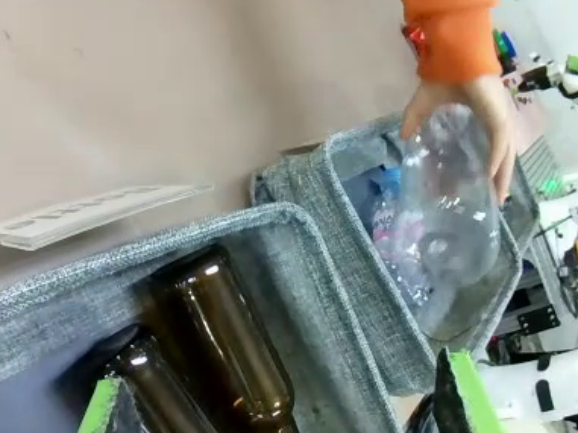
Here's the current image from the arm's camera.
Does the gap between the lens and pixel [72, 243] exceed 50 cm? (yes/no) no
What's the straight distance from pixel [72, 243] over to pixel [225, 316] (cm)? 10.3 cm
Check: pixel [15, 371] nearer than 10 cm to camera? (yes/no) no
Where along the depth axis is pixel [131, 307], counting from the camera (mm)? 324 mm
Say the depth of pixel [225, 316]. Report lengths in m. 0.323 m
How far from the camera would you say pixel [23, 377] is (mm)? 260 mm
